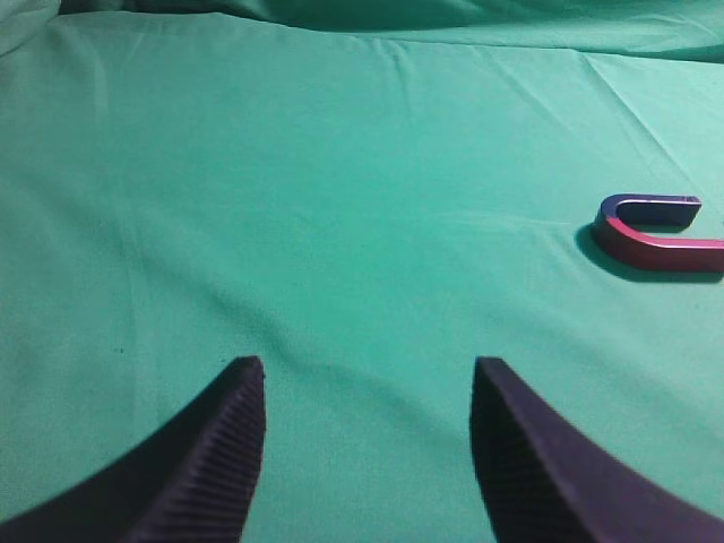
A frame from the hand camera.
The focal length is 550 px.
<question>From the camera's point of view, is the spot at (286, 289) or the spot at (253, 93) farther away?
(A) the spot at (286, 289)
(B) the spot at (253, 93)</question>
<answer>(B)</answer>
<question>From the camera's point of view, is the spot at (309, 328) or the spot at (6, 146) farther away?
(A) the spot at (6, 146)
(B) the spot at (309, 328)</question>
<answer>(A)</answer>
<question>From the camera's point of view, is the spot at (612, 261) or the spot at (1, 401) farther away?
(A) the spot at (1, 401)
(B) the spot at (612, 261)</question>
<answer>(B)</answer>
